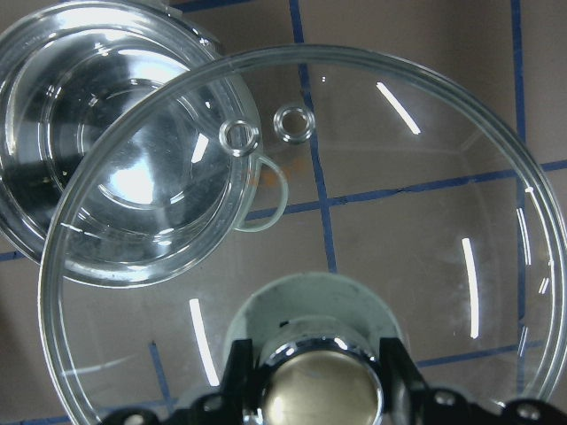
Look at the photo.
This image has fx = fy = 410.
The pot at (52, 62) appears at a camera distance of 35.9 cm.
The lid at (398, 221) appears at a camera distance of 49.4 cm.
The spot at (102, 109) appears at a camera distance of 42.5 cm.
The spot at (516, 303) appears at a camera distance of 52.2 cm.
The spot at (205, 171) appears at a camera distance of 35.7 cm.
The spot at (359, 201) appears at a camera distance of 48.8 cm.
